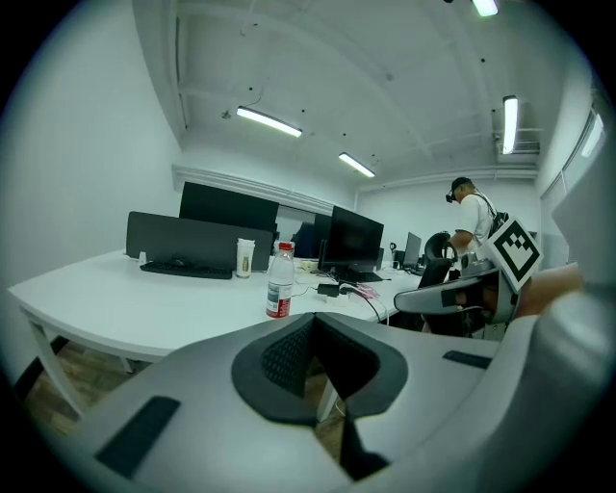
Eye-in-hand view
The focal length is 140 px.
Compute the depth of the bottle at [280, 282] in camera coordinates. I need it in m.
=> About 0.34 m from the camera.
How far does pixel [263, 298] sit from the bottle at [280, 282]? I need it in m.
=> It comes to 0.23 m.
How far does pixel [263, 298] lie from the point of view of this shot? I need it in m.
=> The depth is 0.51 m.
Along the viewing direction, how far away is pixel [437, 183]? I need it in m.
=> Approximately 2.77 m.
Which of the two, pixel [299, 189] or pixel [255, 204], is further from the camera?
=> I'd go with pixel [299, 189].
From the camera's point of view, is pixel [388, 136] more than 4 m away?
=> No.
